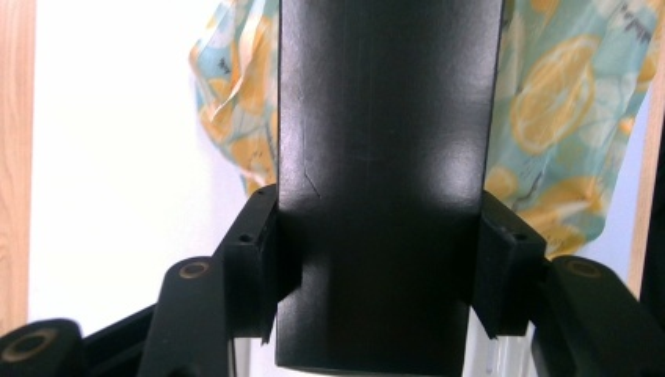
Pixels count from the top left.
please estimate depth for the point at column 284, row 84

About 8 centimetres.

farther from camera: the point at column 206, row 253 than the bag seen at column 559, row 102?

Yes.

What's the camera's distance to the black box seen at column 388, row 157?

About 8 centimetres.

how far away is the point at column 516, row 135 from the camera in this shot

About 17 centimetres.

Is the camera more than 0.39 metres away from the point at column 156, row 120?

No.

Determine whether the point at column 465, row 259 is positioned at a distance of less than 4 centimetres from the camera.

No.

